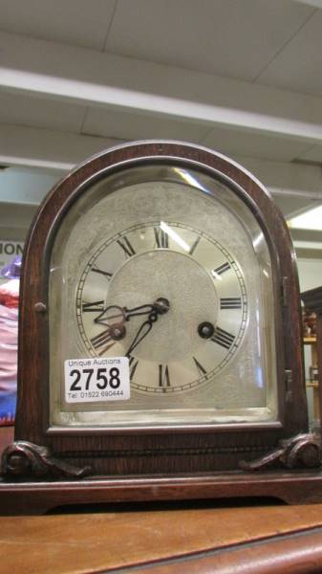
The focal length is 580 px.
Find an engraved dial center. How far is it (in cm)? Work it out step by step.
Location: (164, 289)
Endpoints: (147, 252), (186, 354)
Size in pixels = √((186 - 147)² + (354 - 252)²) = 109 px
Physical size ≈ 9.2 cm
Depth = focal length × physical size / size in pixels = 580 × 9.2 / 109 = 49.0 cm
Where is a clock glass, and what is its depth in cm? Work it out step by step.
Location: (163, 301)
Endpoints: (135, 167), (190, 426)
Size in pixels = √((190 - 135)² + (426 - 167)²) = 265 px
Physical size ≈ 22.1 cm
Depth = focal length × physical size / size in pixels = 580 × 22.1 / 265 = 48.4 cm
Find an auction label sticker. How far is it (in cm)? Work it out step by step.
Location: (96, 380)
Endpoints: (65, 382), (129, 377)
Size in pixels = √((129 - 65)² + (382 - 377)²) = 64 px
Physical size ≈ 5.1 cm
Depth = focal length × physical size / size in pixels = 580 × 5.1 / 64 = 46.2 cm
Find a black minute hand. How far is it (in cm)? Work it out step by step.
Location: (149, 321)
Endpoints: (126, 355), (165, 298)
Size in pixels = √((165 - 126)² + (355 - 298)²) = 69 px
Physical size ≈ 5.7 cm
Depth = focal length × physical size / size in pixels = 580 × 5.7 / 69 = 47.9 cm
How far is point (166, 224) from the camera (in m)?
0.502
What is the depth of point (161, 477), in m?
0.430
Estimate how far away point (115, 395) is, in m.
0.457
